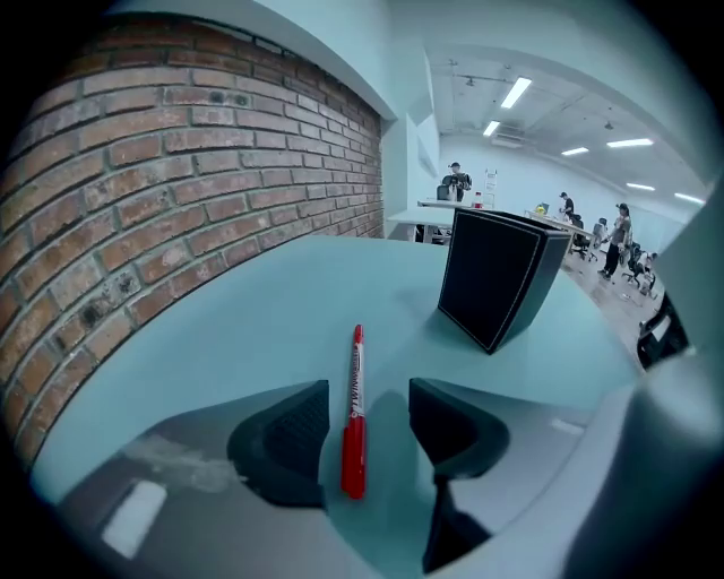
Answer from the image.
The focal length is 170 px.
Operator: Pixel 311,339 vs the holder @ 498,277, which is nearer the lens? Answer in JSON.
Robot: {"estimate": "holder @ 498,277"}
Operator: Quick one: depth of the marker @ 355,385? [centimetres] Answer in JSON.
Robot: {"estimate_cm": 12.0}
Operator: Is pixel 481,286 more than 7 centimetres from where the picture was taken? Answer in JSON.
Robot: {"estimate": true}
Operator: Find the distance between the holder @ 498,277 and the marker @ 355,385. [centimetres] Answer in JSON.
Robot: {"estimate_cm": 13.9}
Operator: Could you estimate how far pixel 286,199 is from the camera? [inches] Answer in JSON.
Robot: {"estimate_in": 18.4}
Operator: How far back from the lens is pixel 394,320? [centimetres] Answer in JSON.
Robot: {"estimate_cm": 18.7}
